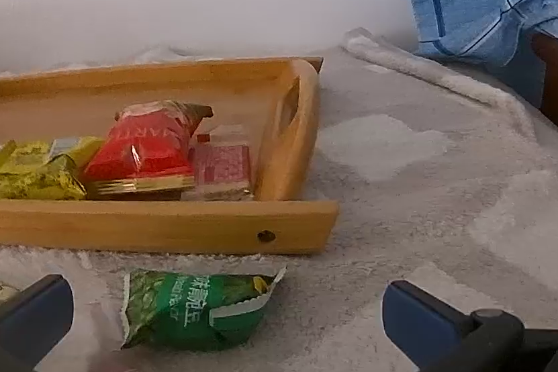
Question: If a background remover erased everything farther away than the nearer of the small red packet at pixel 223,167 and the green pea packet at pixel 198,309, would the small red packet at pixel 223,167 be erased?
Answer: yes

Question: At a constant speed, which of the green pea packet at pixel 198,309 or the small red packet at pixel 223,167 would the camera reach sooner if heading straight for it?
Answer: the green pea packet

